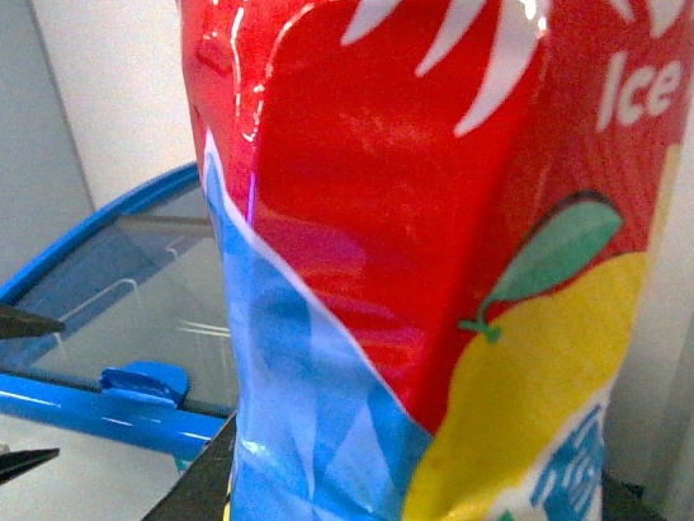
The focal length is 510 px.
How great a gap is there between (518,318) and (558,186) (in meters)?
0.015

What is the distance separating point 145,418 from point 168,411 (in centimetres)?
2.0

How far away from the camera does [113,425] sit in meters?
0.444

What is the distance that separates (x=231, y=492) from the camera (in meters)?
0.066

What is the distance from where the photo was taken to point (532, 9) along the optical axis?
5.0 cm

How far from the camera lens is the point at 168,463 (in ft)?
1.459

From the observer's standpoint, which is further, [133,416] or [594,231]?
[133,416]

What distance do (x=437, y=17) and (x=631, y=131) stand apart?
0.026 metres

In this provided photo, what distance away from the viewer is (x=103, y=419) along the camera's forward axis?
446mm

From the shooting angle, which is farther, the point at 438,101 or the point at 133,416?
the point at 133,416

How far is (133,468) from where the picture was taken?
0.465 m

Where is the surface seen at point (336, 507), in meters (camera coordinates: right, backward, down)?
(-0.001, -0.059, 0.030)

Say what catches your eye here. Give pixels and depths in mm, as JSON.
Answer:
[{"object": "fridge", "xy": [69, 394], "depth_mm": 474}, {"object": "drink", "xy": [437, 216], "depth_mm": 53}]

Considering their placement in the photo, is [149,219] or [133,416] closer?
[133,416]

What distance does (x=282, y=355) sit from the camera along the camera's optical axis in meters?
0.061

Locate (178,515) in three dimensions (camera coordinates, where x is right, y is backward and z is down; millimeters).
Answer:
(-21, -62, 32)

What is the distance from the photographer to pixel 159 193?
900 millimetres
